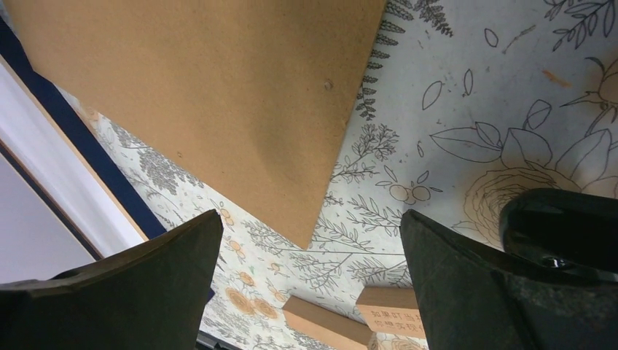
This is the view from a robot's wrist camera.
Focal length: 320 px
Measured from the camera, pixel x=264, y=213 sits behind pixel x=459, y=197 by 3.1 inches.
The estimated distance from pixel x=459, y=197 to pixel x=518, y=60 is 2.3 inches.
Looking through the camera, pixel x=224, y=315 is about 15.4 inches away.
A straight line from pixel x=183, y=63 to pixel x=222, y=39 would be 1.5 inches long.
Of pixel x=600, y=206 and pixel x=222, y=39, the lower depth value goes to pixel x=600, y=206.
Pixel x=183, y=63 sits 7.1 inches from the camera.
